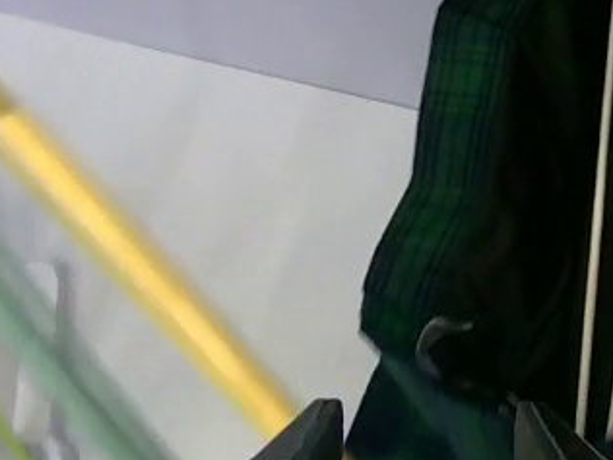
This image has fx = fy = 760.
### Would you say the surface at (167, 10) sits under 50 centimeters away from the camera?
No

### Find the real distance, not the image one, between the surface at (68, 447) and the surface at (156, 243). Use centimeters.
19.7 centimeters

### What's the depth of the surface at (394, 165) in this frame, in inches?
Roughly 29.2 inches from the viewpoint.

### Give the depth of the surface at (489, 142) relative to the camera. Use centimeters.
About 40.8 centimeters.

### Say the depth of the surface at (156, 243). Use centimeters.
It's roughly 73.1 centimeters from the lens.

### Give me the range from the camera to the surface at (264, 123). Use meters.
About 0.788 meters from the camera.

